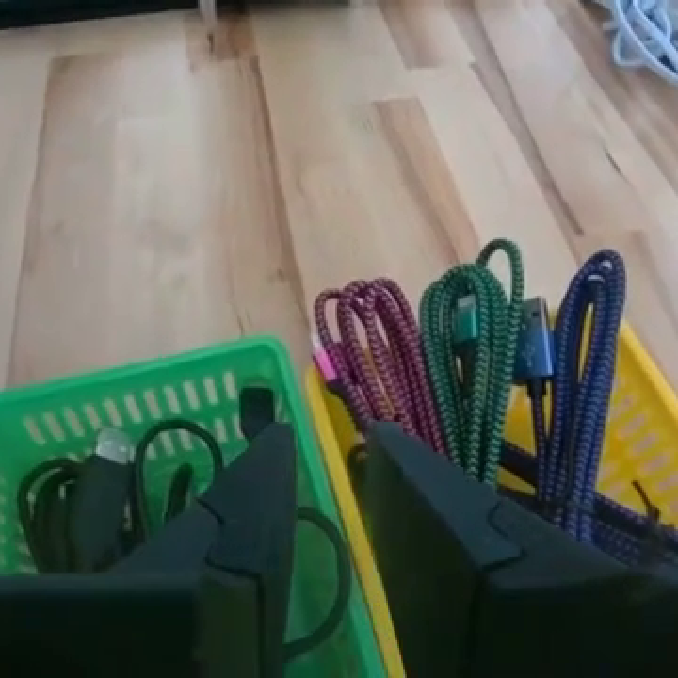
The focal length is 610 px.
1. Does the green basket at (21,426) appear on the right-hand side relative to the gripper? Return JSON.
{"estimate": false}
2. After a 2 inches push forward along its pointing axis, is the end effector still shy of the yellow basket at (661,454)? Return JSON.
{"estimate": true}
3. Determine the left-right offset of the yellow basket at (661,454) from the fingertips. [inches] Return JSON. Count right as positive.
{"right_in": 4.3}
4. Gripper-frame vertical error to the yellow basket at (661,454)? [inches] Return JSON. Count up as positive.
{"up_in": -1.7}
